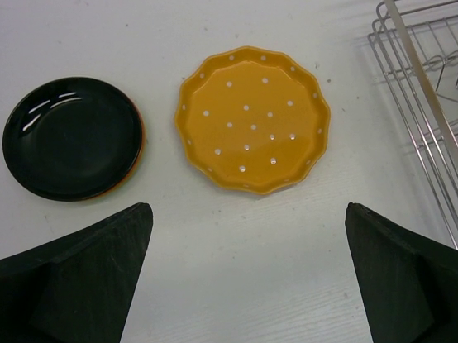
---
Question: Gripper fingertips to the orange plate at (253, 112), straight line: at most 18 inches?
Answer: Yep.

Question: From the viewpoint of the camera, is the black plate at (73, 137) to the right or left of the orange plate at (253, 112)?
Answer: left

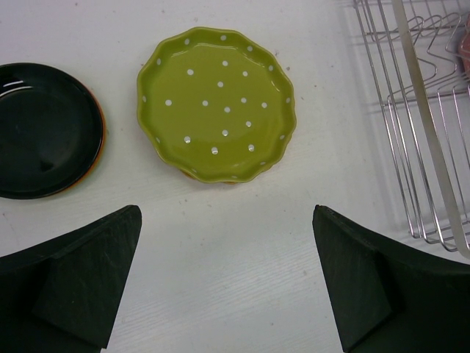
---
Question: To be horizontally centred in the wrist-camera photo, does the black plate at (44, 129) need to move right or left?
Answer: right

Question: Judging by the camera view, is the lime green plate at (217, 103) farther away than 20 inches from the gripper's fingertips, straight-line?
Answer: Nope.

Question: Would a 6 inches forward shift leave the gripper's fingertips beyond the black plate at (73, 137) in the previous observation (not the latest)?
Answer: Nope.

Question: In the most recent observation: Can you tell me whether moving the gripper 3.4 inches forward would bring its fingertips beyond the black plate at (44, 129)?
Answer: Nope.

